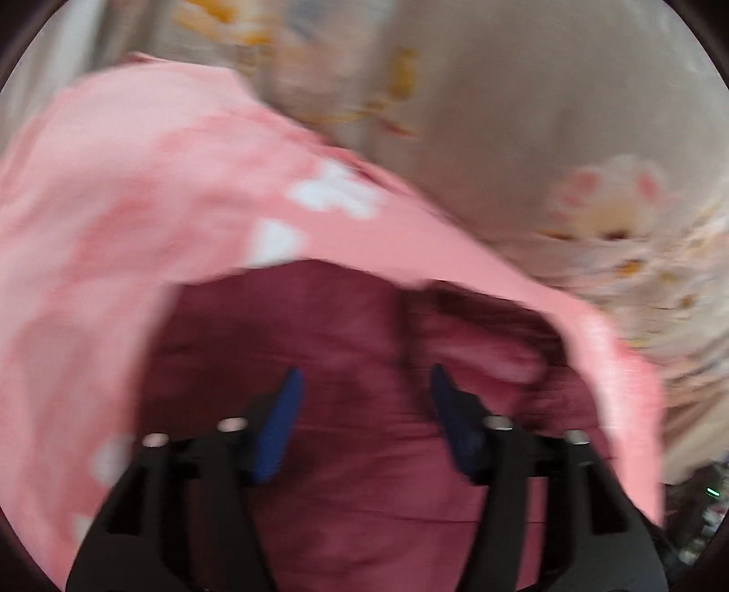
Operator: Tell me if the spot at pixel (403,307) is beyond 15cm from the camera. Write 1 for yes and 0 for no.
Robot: 1
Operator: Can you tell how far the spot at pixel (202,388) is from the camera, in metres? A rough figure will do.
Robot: approx. 0.15m
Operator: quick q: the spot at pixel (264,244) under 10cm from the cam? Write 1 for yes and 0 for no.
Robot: 0
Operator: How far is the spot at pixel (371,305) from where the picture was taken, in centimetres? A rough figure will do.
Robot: approx. 23cm
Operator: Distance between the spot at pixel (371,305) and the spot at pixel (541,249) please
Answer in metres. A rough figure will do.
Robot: approx. 0.32m
